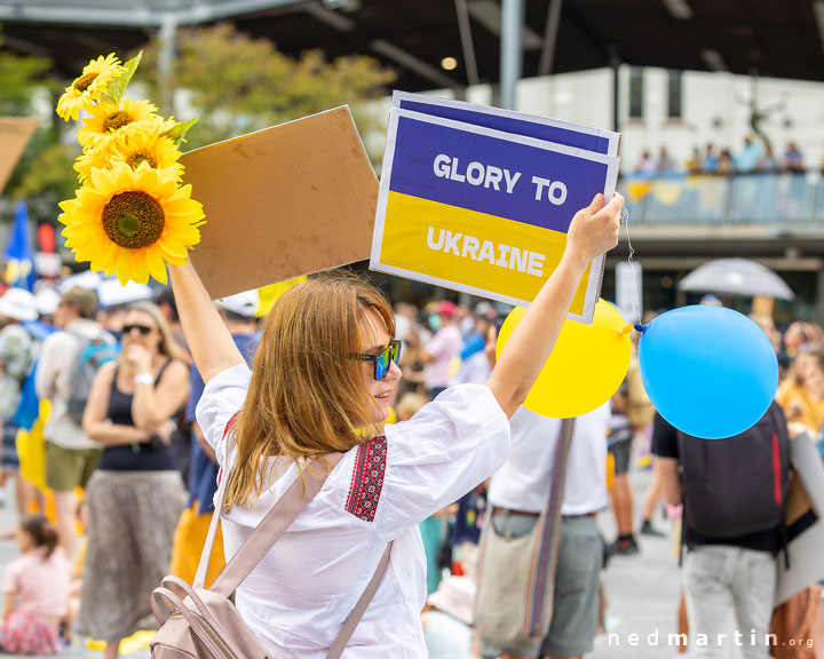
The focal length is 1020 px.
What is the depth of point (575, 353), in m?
2.50
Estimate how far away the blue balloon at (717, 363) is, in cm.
220.5
